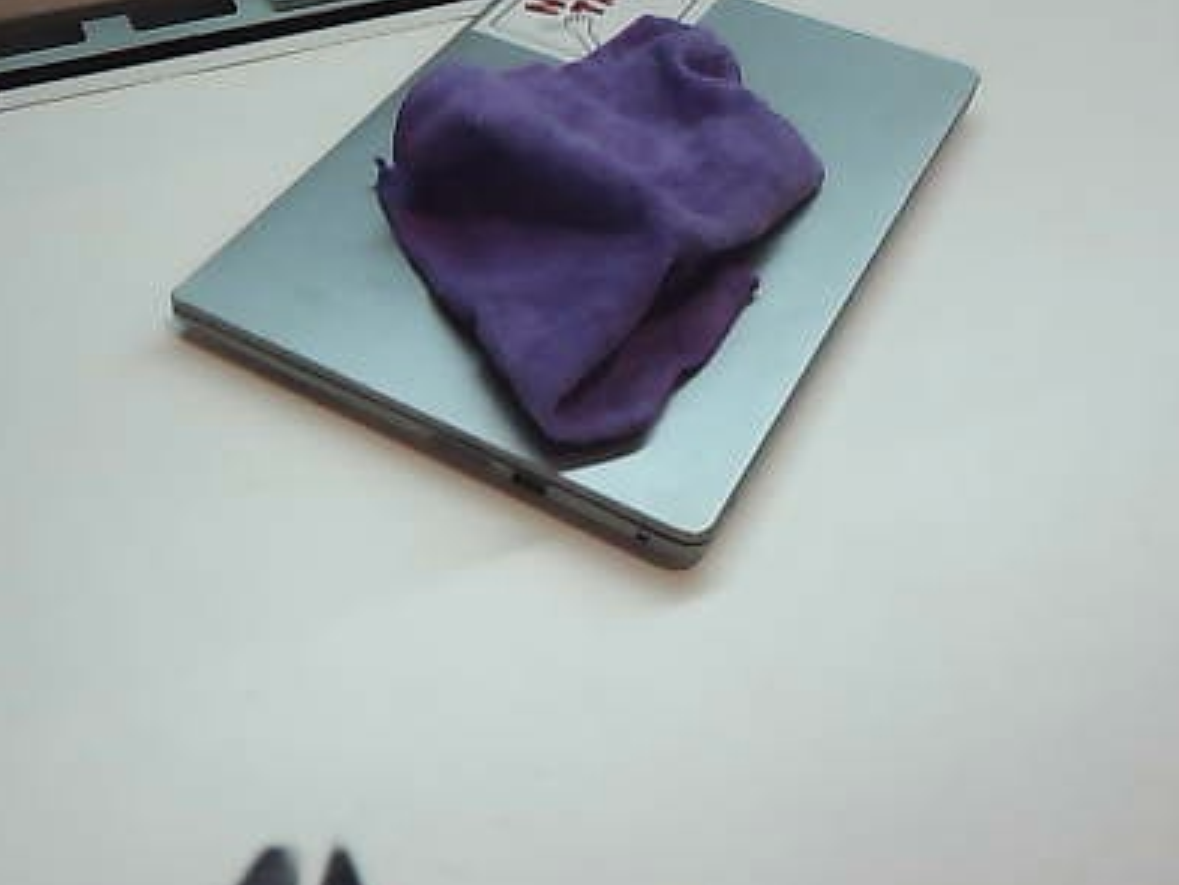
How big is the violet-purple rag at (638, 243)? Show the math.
Actual span: about 14.0 cm
Edge pixels: (503, 72), (719, 345)
Span in the image = sqrt((719 - 503)^2 + (345 - 72)^2) = 348 px
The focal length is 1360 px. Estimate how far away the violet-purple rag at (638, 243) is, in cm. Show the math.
Distance = focal length * actual span / span in the image = 1360 * 14.0 / 348 = 54.7 cm
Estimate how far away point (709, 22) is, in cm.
66.9
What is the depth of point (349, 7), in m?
0.716
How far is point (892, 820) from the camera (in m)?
0.405
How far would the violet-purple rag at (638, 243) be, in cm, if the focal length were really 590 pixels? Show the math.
Distance = focal length * actual span / span in the image = 590 * 14.0 / 348 = 23.7 cm
